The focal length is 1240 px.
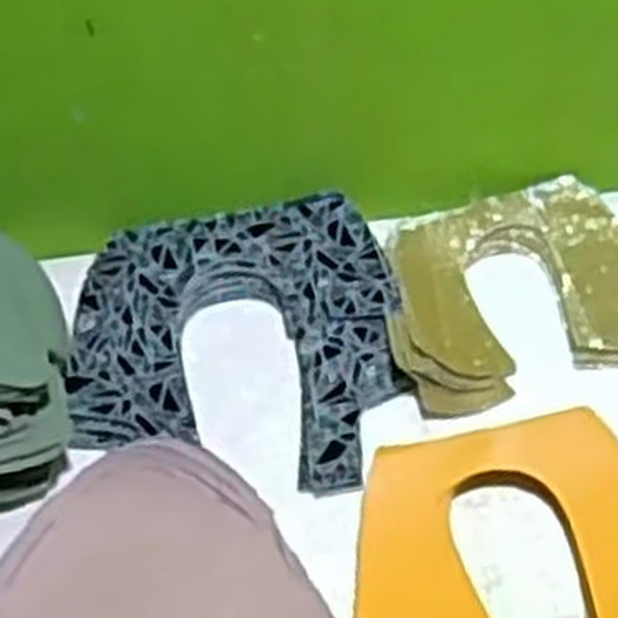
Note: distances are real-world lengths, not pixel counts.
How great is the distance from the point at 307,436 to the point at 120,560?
0.414 ft

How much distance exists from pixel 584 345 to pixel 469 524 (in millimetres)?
122

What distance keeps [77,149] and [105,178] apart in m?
0.027

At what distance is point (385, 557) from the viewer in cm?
61.2

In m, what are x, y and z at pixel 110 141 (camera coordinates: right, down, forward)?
(-0.115, -0.098, 0.722)

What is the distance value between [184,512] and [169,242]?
20.0 cm

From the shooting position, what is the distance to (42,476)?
668 mm

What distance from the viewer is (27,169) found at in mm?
729

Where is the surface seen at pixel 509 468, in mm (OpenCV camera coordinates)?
(102, 80, 630)

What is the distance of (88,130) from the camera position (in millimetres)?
714

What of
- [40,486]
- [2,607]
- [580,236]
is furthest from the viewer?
[580,236]

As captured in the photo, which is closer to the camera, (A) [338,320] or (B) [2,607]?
(B) [2,607]

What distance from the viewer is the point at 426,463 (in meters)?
0.635

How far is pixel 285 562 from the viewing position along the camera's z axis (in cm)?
59.0

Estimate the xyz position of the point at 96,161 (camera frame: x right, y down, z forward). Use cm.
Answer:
(-12.4, -8.7, 73.1)

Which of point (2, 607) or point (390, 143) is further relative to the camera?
point (390, 143)

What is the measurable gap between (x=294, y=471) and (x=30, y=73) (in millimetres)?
258

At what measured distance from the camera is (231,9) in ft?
2.138

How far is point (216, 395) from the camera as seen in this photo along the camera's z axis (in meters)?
0.700

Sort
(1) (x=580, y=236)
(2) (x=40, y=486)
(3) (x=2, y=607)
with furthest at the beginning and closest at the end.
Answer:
(1) (x=580, y=236), (2) (x=40, y=486), (3) (x=2, y=607)

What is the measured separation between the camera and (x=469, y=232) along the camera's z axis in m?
0.746

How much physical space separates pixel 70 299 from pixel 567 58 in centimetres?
31.8
